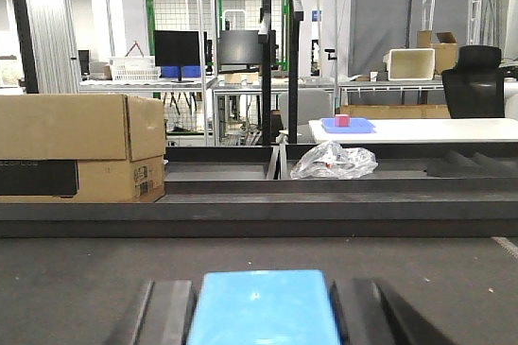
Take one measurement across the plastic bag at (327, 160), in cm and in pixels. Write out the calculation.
Actual size ~ 26.0 cm
Edge pixels: (300, 160), (375, 160)
Size in pixels = 375 - 300 = 75 px
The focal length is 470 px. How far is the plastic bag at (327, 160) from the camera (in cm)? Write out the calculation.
Distance from the camera = focal length * actual size / size in pixels = 470 * 26.0 / 75 = 162.9 cm
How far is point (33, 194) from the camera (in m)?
0.956
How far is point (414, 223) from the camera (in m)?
0.917
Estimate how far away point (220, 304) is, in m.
0.095
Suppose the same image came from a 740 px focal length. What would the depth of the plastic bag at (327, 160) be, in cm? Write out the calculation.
Distance from the camera = focal length * actual size / size in pixels = 740 * 26.0 / 75 = 256.5 cm
